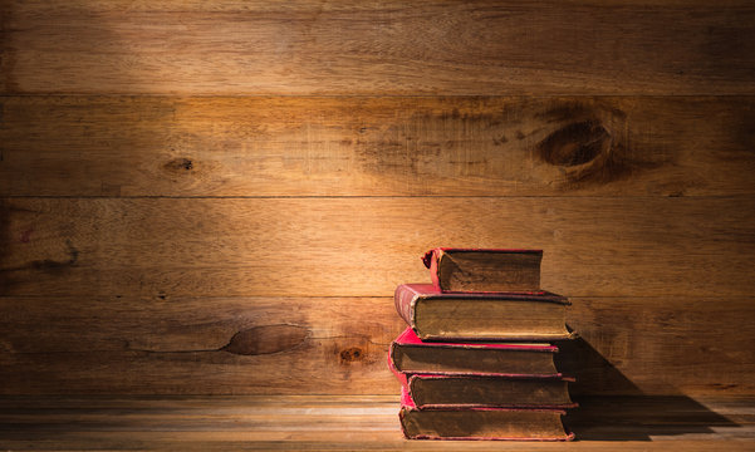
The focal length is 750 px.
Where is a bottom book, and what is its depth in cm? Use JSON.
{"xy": [481, 423], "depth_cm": 58.3}
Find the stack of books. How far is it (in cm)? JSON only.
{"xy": [481, 349], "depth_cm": 58.4}
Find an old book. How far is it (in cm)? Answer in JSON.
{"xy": [481, 314], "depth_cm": 59.0}
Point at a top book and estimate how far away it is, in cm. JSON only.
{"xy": [484, 270], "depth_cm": 59.2}
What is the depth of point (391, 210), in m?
0.705
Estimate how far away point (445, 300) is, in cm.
58.5
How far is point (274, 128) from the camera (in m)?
0.705
